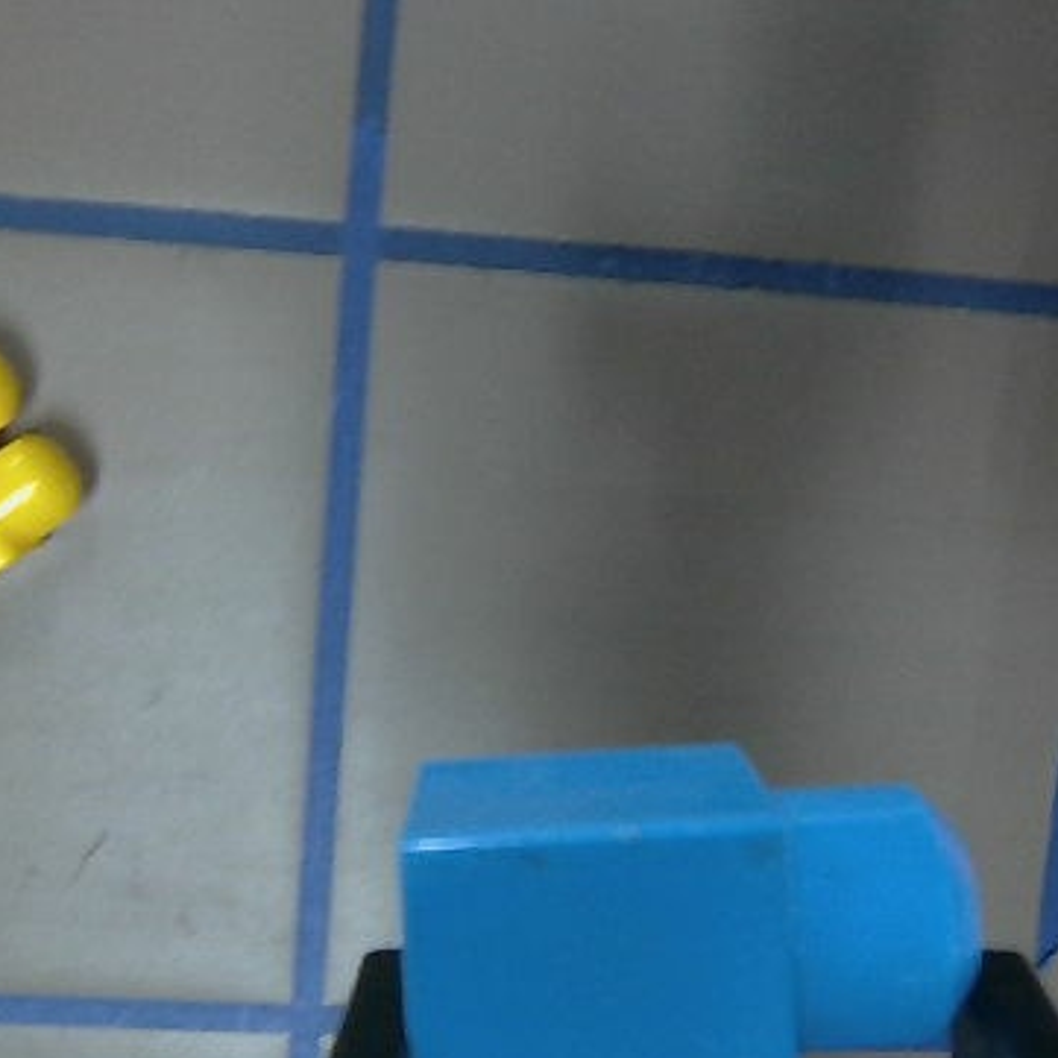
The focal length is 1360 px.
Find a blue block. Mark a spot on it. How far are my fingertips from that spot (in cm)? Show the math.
Where the fingertips would meet: at (708, 1005), depth ≈ 16.0 cm
Blue block: at (643, 924), depth ≈ 13.3 cm
Forward = object depth - fingertip depth = 13.3 - 16.0 = -2.7 cm
Right of the fingertips ≈ -0.8 cm
Down from the fingertips ≈ -1.8 cm
Total distance = sqrt(forward^2 + right^2 + down^2) = sqrt((-2.7)^2 + (-0.8)^2 + (-1.8)^2) = 3.3 cm
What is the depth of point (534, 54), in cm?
39.6
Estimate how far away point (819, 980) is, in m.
0.144
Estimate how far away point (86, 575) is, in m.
0.409
